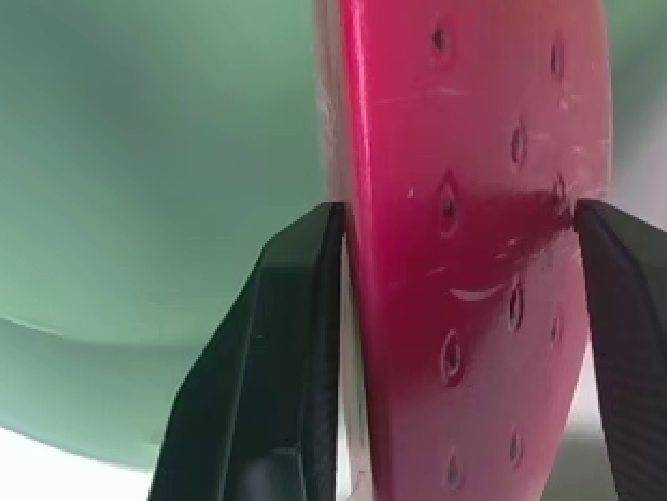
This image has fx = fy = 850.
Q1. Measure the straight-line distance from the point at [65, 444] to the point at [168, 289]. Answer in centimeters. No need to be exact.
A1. 4

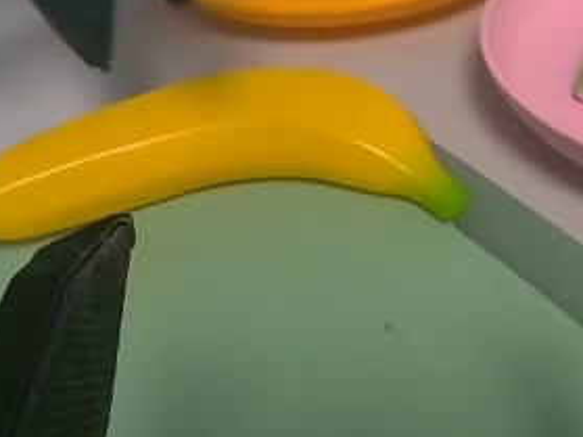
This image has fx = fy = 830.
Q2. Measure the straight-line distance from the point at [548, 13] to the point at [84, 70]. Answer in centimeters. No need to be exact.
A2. 20

